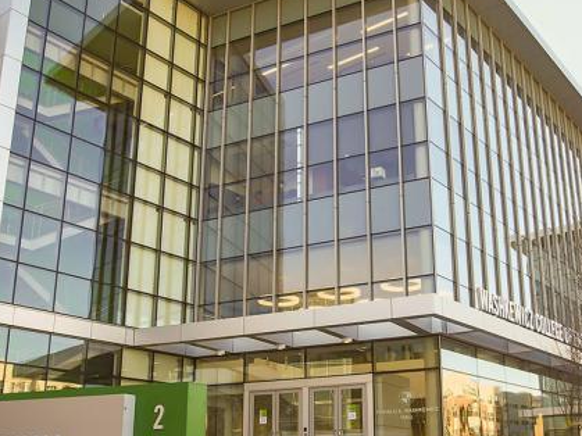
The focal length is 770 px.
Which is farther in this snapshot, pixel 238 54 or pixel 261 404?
pixel 238 54

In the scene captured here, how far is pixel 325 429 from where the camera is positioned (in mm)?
23307

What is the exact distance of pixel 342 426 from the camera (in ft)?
75.5

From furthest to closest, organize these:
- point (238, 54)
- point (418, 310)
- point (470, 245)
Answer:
point (238, 54), point (470, 245), point (418, 310)

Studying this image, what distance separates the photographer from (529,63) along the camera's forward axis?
33381 millimetres

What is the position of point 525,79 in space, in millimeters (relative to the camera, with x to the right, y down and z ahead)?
(10411, -6134, 33415)

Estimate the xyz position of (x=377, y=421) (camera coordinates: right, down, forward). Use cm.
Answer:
(255, 602, 2246)

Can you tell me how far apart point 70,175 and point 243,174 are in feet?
19.5

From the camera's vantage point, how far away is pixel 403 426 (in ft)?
72.2

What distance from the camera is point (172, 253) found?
88.2ft

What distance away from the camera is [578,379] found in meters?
15.2

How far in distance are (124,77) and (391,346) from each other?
42.6 feet

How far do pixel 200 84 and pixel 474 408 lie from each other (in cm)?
1574

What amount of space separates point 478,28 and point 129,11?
43.1 feet

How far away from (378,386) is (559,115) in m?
20.3

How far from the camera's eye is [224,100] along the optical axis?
29078 mm

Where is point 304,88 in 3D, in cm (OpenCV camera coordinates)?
(50, -455, 2690)

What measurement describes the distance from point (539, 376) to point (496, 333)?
21.6 ft

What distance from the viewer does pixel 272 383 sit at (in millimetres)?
24891

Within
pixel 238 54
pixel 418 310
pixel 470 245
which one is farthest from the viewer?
pixel 238 54

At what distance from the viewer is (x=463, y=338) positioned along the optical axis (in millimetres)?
23471

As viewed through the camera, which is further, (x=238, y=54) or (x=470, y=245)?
(x=238, y=54)

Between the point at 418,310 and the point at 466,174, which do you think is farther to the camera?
the point at 466,174
